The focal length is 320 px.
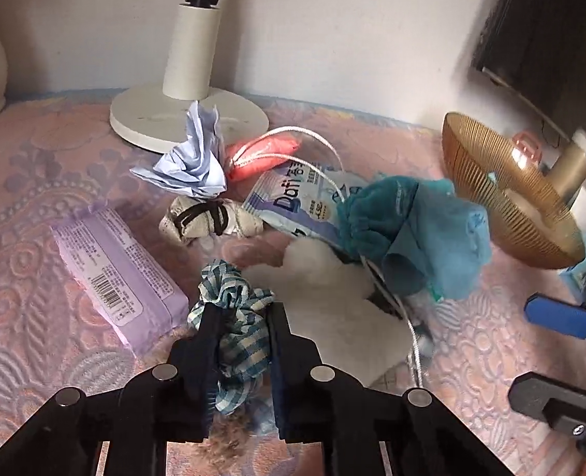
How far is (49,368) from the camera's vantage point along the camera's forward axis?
11.1 centimetres

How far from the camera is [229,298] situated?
12.2cm

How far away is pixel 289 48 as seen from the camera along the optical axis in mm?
358

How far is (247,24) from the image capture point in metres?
0.315

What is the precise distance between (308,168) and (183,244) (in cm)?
10.3

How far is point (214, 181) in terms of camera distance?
0.623 feet

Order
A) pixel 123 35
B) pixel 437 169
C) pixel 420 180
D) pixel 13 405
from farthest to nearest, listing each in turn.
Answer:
pixel 437 169
pixel 123 35
pixel 420 180
pixel 13 405

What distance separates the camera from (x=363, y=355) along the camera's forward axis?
0.461 feet

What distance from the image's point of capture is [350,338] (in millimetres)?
143

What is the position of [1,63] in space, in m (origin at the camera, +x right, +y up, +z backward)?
(-0.305, 0.192, -0.193)

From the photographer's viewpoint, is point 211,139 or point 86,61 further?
point 86,61

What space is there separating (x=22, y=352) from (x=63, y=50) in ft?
1.106

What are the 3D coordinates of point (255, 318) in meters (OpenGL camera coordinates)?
(-0.014, -0.030, -0.117)

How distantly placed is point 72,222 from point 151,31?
26.9 cm

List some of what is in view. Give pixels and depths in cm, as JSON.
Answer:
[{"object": "teal cloth pouch", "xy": [411, 226], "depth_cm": 19.0}, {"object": "pink pouch", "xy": [261, 154], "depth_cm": 21.1}, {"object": "gold bowl", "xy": [498, 195], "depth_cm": 25.6}, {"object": "wipes packet", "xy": [296, 200], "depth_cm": 19.3}, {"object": "blue-and-white checked scrunchie", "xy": [240, 345], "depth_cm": 10.7}, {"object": "purple tissue pack", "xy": [120, 267], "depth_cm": 14.1}]

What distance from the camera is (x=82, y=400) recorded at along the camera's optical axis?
0.059 metres

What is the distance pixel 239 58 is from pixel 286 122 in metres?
0.111

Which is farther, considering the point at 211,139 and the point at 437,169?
the point at 437,169
